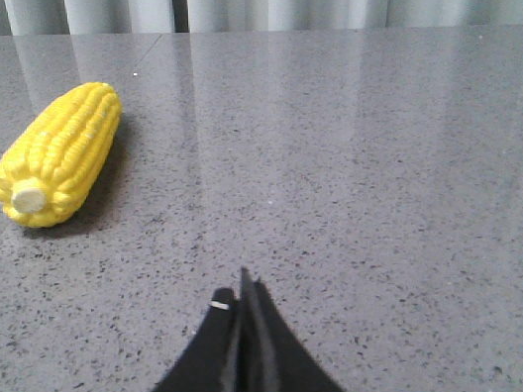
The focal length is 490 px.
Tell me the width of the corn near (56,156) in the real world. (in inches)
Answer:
2.0in
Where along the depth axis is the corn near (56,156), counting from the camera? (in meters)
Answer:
0.257m
